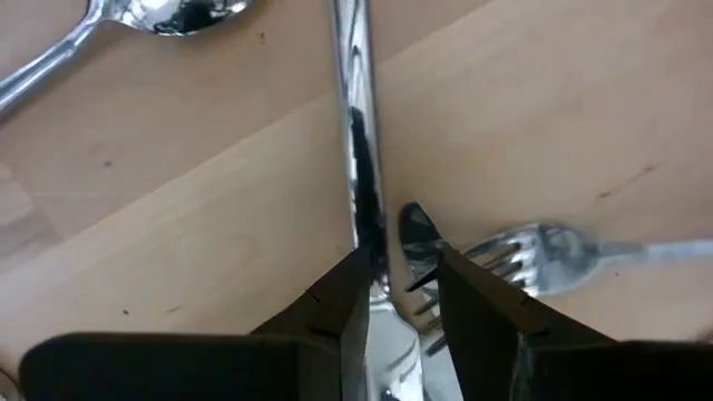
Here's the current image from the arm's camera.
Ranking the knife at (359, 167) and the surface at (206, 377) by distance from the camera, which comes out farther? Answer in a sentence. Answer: That's the knife at (359, 167).
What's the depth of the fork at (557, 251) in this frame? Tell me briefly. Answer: Close to 12.2 cm.
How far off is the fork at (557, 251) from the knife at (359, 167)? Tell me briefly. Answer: Close to 7.3 cm.
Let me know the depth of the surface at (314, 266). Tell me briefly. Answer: Maybe 12.0 cm.
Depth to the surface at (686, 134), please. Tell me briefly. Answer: Estimated at 12.1 cm.
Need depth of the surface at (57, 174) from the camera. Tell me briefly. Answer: About 11.2 cm from the camera.
